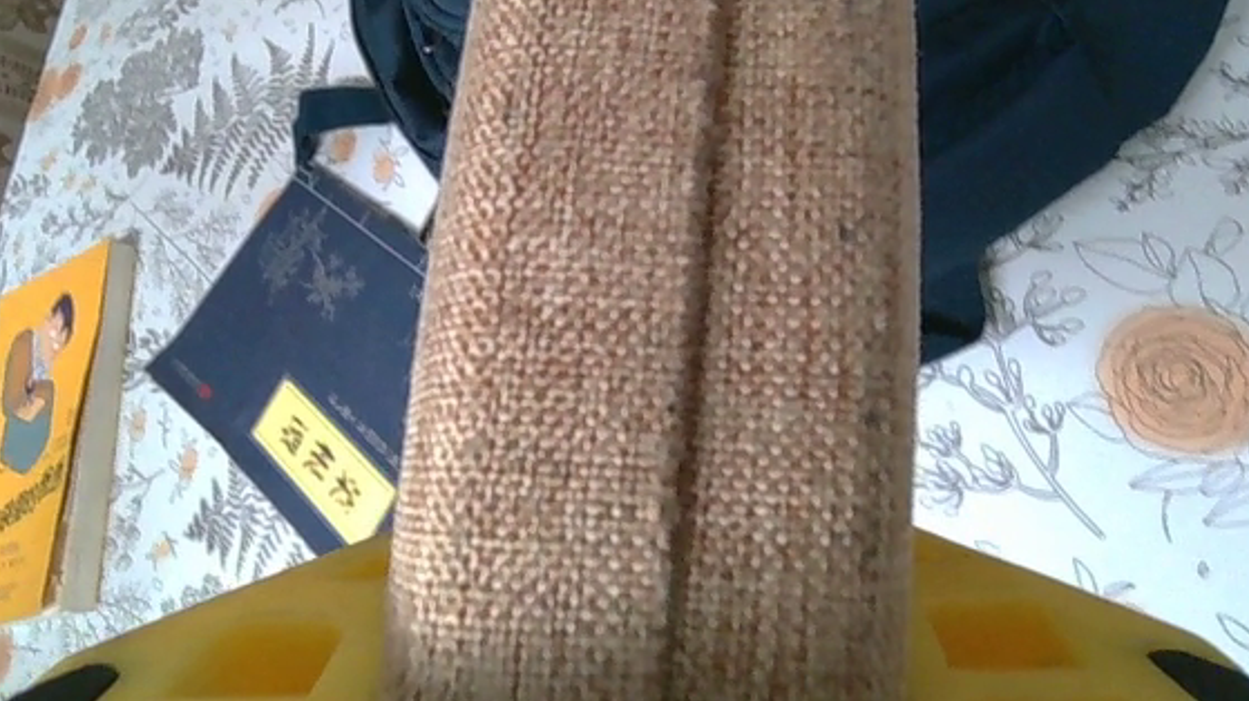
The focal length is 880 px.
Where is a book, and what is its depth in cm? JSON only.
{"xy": [30, 545], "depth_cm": 47.4}
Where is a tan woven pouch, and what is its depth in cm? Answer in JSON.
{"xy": [655, 523], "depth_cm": 5.5}
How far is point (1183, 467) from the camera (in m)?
0.223
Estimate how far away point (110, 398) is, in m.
0.498
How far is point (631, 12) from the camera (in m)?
0.064
